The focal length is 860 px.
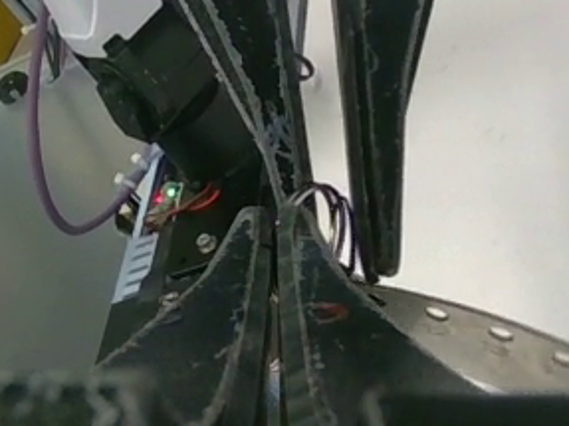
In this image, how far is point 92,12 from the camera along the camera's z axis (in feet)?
1.691

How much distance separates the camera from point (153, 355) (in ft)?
0.276

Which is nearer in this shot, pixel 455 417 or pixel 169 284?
pixel 455 417

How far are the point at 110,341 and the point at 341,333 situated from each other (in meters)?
0.494

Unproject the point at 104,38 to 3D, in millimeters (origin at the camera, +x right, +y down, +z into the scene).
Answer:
(-113, -110, 528)

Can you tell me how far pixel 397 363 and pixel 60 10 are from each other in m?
0.473

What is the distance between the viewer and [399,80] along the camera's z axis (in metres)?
0.150

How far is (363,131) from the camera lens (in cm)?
15.3

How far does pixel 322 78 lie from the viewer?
0.640 metres

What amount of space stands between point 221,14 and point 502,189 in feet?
1.193

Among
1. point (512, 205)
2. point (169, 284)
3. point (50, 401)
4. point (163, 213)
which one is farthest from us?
point (163, 213)

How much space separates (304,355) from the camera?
3.35 inches

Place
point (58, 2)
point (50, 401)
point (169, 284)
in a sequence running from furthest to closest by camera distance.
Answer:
1. point (169, 284)
2. point (58, 2)
3. point (50, 401)

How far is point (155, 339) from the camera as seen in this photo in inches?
3.54

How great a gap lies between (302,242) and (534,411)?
0.090 meters

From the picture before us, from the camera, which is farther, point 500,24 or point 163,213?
point 163,213

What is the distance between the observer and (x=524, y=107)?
0.511 m

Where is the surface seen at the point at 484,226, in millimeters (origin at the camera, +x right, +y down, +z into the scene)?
(109, 7, 470)

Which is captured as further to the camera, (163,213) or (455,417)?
(163,213)

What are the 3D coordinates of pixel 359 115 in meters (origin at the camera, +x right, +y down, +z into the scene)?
(0.013, -0.017, 0.152)

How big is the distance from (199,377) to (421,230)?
42.3 centimetres

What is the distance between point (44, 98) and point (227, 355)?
2.725ft

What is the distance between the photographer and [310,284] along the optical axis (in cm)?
10.6
